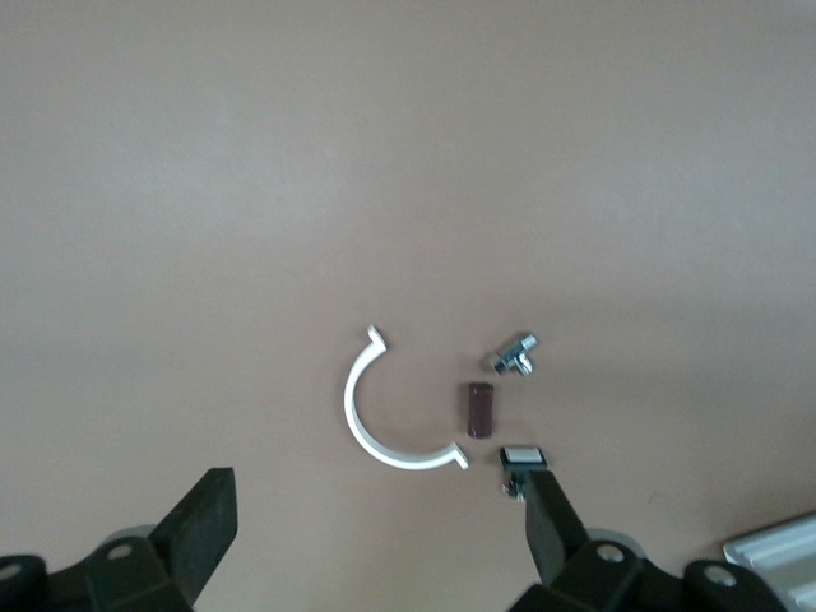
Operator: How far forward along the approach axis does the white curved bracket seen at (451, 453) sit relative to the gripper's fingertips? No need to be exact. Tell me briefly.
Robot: Still 42 centimeters.
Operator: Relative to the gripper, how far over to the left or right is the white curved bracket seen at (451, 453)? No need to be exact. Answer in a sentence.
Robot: My estimate is 6 centimeters right.
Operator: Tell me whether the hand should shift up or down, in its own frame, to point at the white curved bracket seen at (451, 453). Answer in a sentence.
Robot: Go down.
